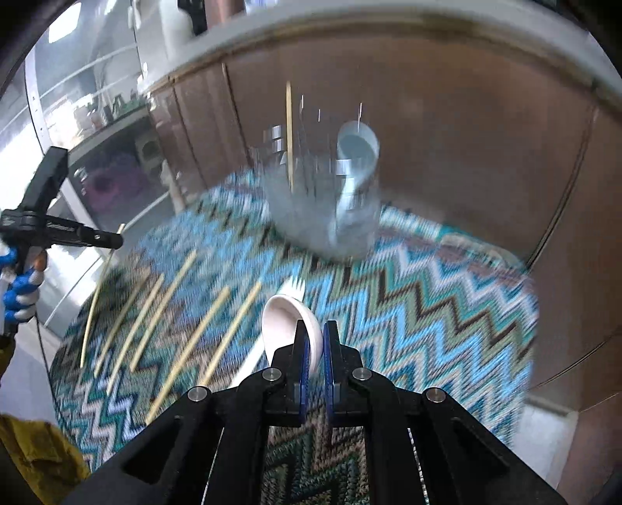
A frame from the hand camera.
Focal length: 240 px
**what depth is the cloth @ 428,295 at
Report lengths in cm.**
24.0 cm

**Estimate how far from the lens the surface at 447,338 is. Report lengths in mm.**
204 mm

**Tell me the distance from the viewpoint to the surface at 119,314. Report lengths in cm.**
26.0 cm

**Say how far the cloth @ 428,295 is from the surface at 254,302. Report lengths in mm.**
192 mm

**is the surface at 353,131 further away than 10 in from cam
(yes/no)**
No

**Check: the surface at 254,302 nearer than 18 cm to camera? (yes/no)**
No

